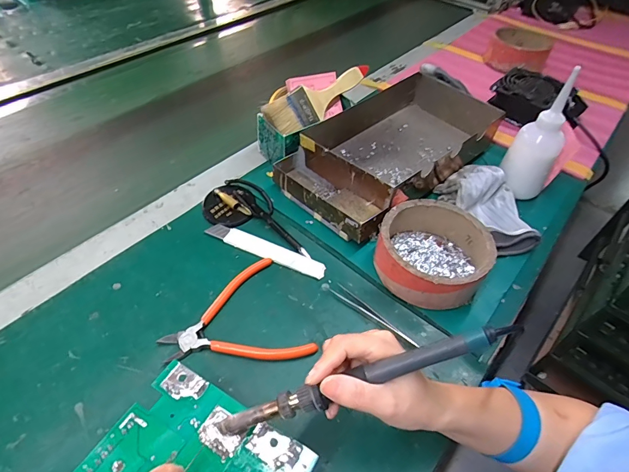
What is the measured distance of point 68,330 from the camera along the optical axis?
38.6 cm

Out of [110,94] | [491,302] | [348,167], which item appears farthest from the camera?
[110,94]

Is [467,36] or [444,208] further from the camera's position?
[467,36]

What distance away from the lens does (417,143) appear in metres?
0.607

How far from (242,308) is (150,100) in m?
0.486

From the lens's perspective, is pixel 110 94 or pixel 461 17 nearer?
pixel 110 94

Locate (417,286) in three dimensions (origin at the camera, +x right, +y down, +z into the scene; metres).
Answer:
(0.106, 0.053, 0.393)

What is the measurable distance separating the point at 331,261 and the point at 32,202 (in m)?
0.412

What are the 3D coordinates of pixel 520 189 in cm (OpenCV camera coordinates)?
(30.3, -6.8, 55.9)

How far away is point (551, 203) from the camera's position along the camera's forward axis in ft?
1.774

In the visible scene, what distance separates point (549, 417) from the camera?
32.3cm

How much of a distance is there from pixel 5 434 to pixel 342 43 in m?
0.902

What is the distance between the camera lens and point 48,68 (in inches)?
29.14

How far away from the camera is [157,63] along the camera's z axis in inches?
30.05

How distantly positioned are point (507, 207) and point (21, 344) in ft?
1.883

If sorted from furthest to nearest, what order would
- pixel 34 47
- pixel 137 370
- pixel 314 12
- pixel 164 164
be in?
1. pixel 314 12
2. pixel 34 47
3. pixel 164 164
4. pixel 137 370

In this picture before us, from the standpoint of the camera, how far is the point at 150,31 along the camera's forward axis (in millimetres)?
867

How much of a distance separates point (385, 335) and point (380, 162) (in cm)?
34.5

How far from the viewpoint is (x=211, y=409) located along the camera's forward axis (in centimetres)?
29.6

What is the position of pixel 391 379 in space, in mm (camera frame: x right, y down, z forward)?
(53, 99, 262)

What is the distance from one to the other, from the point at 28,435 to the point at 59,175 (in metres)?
0.373

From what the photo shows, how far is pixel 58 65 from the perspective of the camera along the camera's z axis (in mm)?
749

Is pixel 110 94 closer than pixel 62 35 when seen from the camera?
Yes
